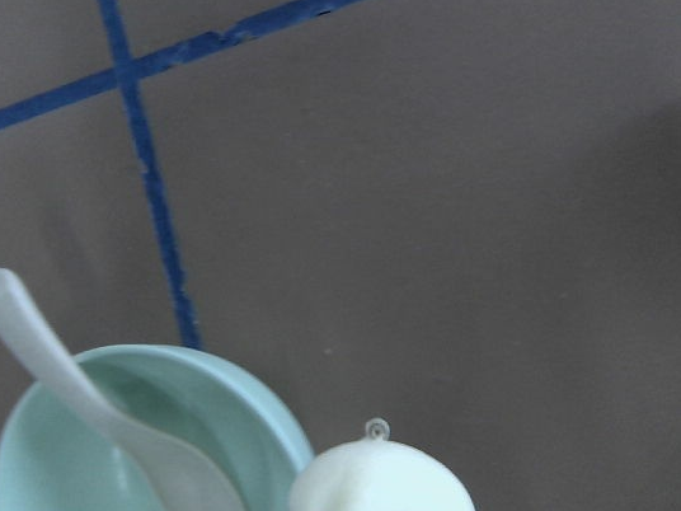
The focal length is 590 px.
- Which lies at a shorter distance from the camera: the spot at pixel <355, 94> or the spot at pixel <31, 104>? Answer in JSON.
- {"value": "spot at pixel <355, 94>"}
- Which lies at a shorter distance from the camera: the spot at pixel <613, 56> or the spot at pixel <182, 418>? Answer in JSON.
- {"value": "spot at pixel <613, 56>"}
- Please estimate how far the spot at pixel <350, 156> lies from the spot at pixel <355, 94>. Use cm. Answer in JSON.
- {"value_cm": 2.6}
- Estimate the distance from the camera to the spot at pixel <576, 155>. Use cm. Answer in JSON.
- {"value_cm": 22.7}
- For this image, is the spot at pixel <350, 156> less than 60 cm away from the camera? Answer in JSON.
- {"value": true}
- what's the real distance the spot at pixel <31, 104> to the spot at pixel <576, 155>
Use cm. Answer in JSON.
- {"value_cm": 25.1}
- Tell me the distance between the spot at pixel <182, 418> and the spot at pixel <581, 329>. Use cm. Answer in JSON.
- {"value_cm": 16.9}
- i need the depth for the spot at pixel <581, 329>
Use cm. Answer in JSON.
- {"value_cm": 23.0}
